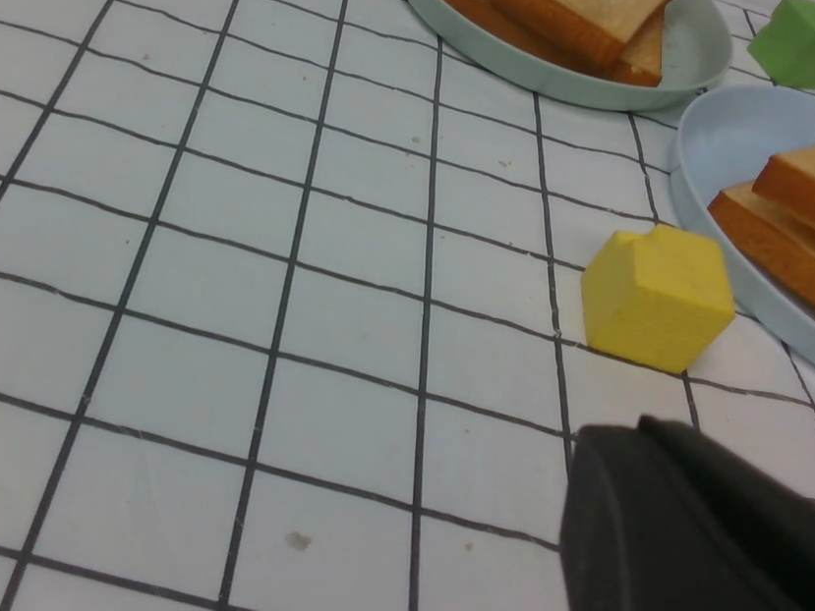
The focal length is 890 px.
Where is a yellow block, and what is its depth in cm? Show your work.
Position in the image: (655, 296)
Endpoints: (584, 271), (732, 320)
Size in the image = √((732 − 584)² + (320 − 271)²) = 156 px
True size ≈ 5.1 cm
Depth = focal length × true size / size in the image = 890 × 5.1 / 156 = 29.1 cm
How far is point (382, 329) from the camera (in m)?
0.288
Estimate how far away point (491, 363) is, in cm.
29.0
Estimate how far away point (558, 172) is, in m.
0.373
